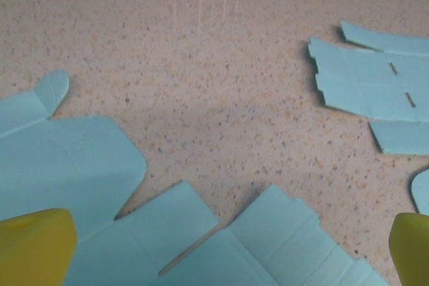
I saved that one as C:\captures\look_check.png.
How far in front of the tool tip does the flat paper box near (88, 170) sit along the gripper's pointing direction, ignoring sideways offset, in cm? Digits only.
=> 9.6
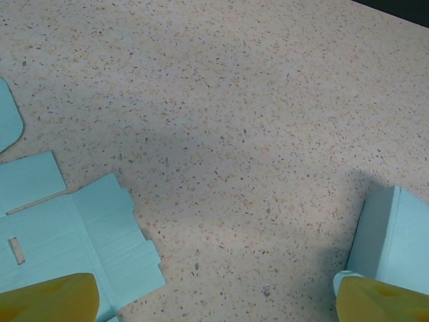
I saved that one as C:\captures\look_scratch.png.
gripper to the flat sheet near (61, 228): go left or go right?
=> left
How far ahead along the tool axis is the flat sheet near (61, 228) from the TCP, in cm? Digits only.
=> 11.2
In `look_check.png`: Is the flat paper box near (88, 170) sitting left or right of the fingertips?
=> left
